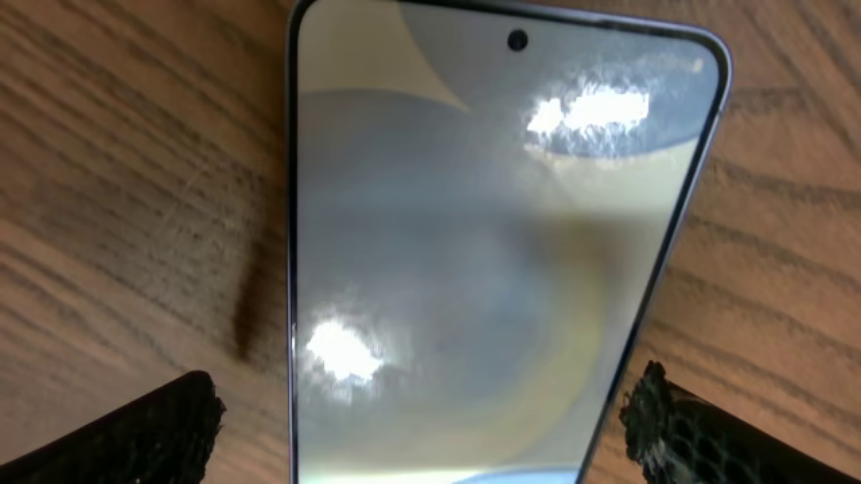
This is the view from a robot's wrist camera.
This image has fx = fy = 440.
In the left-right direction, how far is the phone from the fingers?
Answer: 1.5 centimetres right
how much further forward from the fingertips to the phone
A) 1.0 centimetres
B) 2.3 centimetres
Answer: A
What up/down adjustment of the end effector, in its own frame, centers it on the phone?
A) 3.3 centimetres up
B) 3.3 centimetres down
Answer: A
